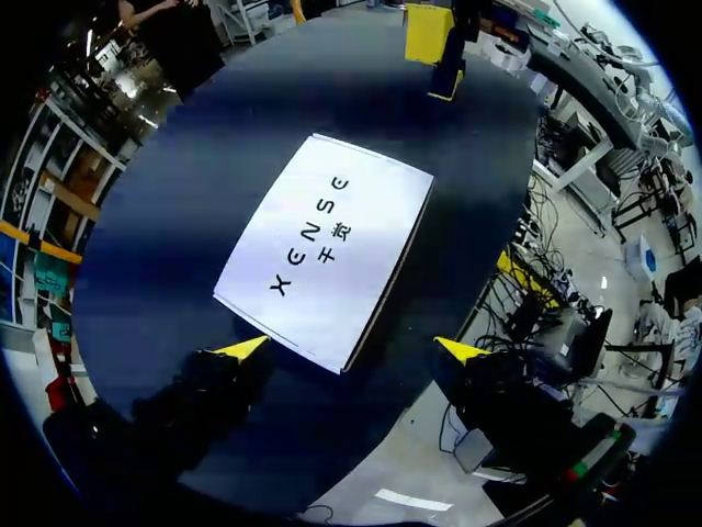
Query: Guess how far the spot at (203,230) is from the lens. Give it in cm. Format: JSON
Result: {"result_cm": 25}
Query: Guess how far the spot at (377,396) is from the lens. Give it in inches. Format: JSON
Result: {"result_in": 8}
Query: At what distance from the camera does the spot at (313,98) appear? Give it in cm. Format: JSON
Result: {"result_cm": 29}
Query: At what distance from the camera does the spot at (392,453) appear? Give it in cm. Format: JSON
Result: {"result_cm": 75}
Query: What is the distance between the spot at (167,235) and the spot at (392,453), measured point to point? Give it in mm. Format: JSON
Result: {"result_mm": 1125}
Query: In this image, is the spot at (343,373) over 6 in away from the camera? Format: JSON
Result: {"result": true}
